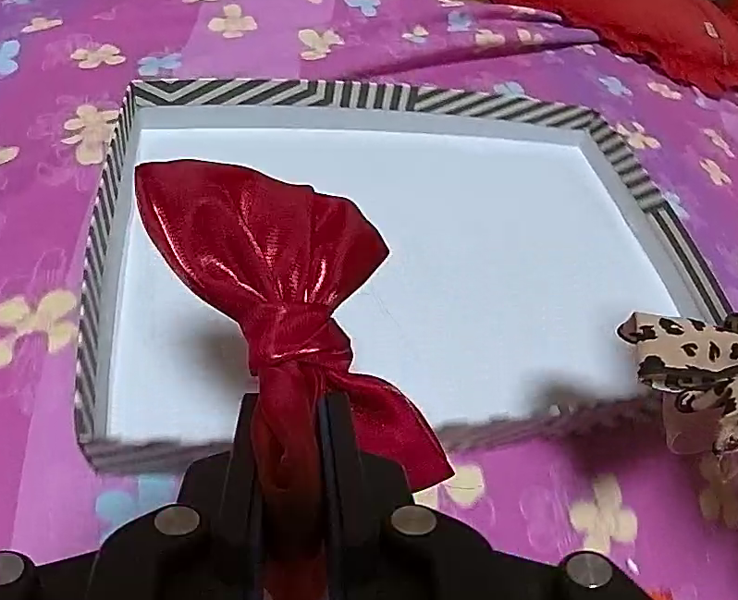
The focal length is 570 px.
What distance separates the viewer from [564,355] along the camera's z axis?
0.282 metres

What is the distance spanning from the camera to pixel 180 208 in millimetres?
128

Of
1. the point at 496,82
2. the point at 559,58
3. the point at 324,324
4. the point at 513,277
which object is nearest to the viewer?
the point at 324,324

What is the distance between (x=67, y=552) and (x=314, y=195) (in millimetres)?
158

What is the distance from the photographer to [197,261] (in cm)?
12.7

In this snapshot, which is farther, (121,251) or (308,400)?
(121,251)

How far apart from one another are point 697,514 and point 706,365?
4.75 inches

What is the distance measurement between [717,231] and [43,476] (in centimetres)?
47.1

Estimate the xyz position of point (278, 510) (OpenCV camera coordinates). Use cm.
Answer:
(-1.4, 3.5, 8.9)

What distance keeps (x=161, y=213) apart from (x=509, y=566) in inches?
4.16

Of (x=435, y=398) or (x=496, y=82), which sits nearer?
(x=435, y=398)

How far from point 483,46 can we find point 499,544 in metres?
0.409

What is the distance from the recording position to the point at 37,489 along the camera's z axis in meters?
0.186

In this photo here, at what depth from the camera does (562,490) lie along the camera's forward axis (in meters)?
0.235

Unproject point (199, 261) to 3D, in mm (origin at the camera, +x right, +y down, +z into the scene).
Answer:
(-39, -9, 127)

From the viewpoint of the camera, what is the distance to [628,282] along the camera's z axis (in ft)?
1.071

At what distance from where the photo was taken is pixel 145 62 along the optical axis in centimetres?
37.9

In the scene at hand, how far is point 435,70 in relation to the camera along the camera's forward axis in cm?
43.5

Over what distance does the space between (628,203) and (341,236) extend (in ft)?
0.949

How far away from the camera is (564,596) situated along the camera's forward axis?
0.067m

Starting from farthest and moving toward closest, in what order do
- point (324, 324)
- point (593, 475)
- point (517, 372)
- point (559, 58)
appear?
point (559, 58) → point (517, 372) → point (593, 475) → point (324, 324)

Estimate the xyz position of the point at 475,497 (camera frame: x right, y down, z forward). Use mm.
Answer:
(46, 82, 225)

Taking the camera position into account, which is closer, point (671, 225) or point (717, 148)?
point (671, 225)
